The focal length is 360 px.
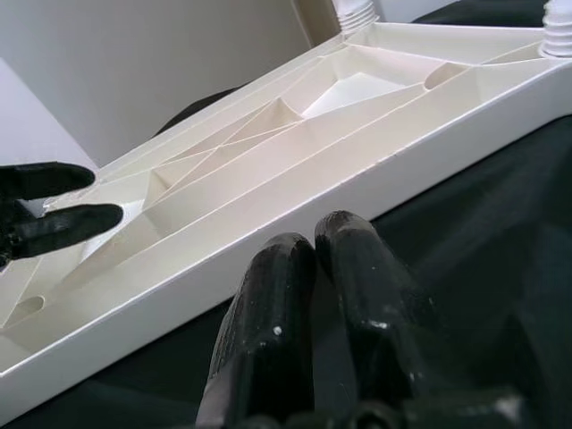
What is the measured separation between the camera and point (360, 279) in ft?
0.208

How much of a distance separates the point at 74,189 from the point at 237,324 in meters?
0.233

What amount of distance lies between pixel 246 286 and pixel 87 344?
14.3 cm

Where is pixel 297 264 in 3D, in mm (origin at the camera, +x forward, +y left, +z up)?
(75, -2, -11)

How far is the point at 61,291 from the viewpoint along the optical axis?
0.727ft

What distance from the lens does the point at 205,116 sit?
0.407 m

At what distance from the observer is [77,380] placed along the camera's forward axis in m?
0.185

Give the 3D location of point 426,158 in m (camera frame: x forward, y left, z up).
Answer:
(0.174, -0.067, 0.025)

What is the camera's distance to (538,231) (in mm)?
143

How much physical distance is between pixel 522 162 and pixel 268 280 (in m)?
0.162

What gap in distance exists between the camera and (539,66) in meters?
0.174

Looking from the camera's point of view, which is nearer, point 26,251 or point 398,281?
point 398,281

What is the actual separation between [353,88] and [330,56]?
5.9cm

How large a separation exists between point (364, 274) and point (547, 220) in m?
0.123

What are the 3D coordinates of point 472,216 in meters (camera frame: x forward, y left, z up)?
(0.161, -0.083, -0.003)

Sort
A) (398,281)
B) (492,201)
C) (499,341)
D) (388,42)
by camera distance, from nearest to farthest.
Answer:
(398,281)
(499,341)
(492,201)
(388,42)

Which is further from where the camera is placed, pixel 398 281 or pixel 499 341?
pixel 499 341

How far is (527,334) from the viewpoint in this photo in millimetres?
116

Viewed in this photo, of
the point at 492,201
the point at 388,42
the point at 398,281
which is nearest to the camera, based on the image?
the point at 398,281

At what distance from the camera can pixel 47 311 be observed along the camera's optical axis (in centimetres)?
21.4

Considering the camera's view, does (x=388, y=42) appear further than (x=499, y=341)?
Yes

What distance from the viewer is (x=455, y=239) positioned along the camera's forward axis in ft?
0.510

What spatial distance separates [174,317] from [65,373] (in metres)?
0.061
